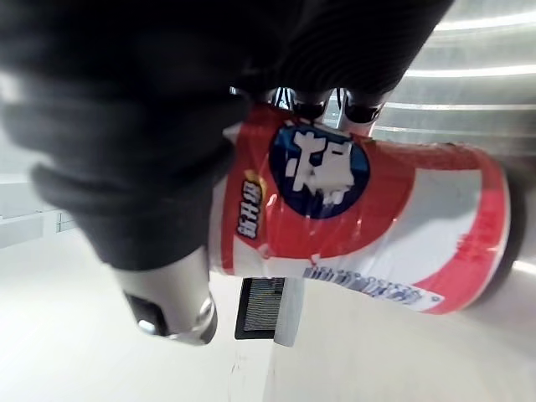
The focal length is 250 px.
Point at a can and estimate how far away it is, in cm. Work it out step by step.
Location: (403, 224)
Opposite edges: (346, 287), (374, 141)
Size in the image = sqrt((374 - 346)^2 + (287 - 141)^2) = 149 px
Real size: about 5.3 cm
Depth = focal length * real size / size in the image = 250 * 5.3 / 149 = 8.9 cm
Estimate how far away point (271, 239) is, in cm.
8.0
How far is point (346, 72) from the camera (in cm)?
7.8
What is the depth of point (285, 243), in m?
0.081
